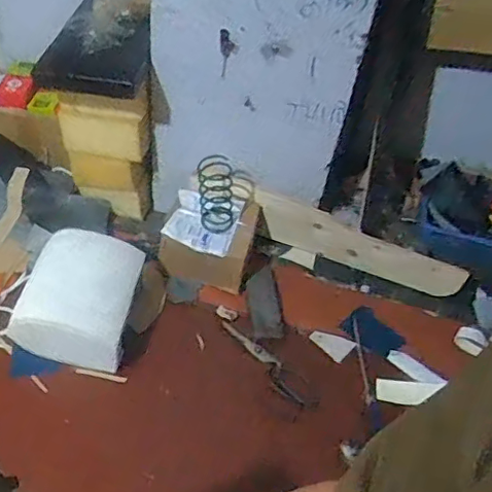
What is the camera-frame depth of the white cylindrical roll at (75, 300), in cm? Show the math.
Opposite edges: (91, 231), (58, 362)
Actual size across the line of sight ~ 21.6 cm
Apparent size = sqrt((91 - 58)**2 + (362 - 231)**2) = 135 px
Focal length ~ 580 px
Distance = focal length * actual size / apparent size = 580 * 21.6 / 135 = 92.8 cm
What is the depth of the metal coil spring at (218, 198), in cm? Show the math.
Opposite edges: (214, 154), (216, 233)
Actual size across the line of sight ~ 13.3 cm
Apparent size = sqrt((216 - 214)**2 + (233 - 154)**2) = 79 px
Distance = focal length * actual size / apparent size = 580 * 13.3 / 79 = 97.6 cm
